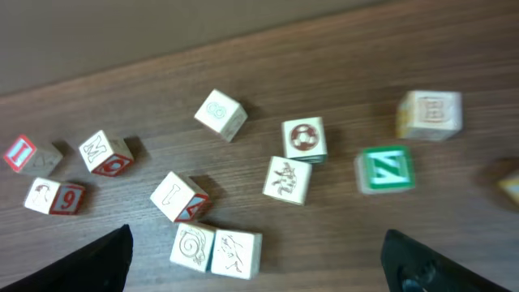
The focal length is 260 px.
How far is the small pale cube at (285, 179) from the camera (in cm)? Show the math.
Physical span ~ 3.2 cm
Opposite edges: (266, 174), (307, 185)
Span in the image = sqrt((307 - 266)**2 + (185 - 174)**2) = 42 px
Distance = focal length * physical span / span in the image = 260 * 3.2 / 42 = 19.8 cm
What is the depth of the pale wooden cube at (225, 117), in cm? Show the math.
Physical span ~ 4.0 cm
Opposite edges: (204, 101), (240, 128)
Span in the image = sqrt((240 - 204)**2 + (128 - 101)**2) = 45 px
Distance = focal length * physical span / span in the image = 260 * 4.0 / 45 = 23.1 cm
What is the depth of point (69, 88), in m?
0.315
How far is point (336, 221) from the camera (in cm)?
21.2
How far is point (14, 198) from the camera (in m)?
0.285
